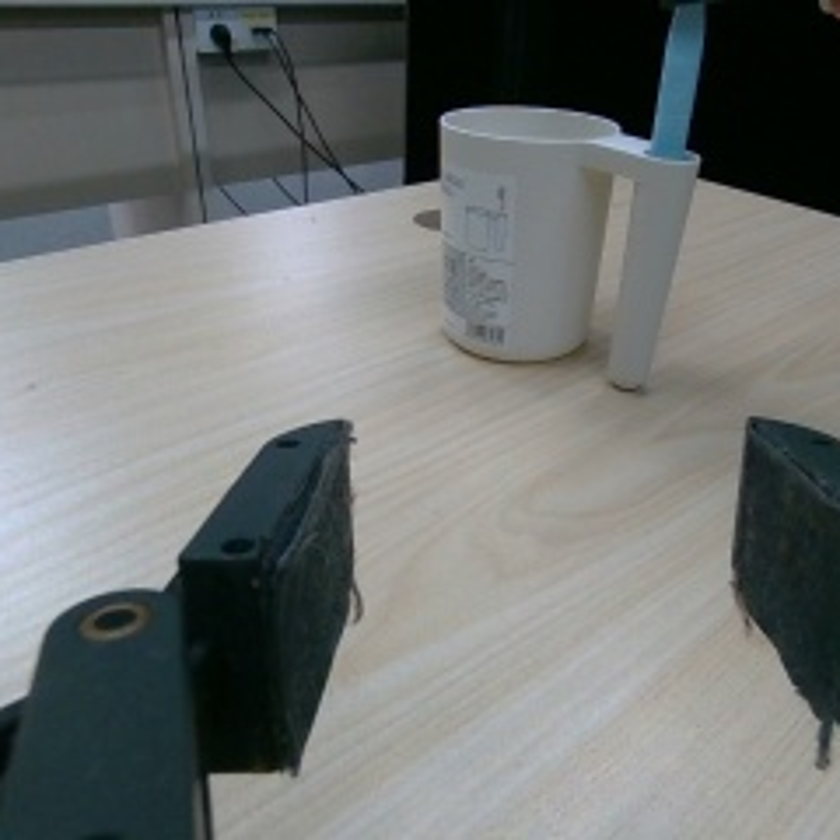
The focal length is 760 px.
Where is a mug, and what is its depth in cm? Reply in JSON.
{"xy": [533, 162], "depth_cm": 29.0}
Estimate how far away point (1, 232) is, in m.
1.357
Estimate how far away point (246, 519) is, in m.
0.075
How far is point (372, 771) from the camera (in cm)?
17.2
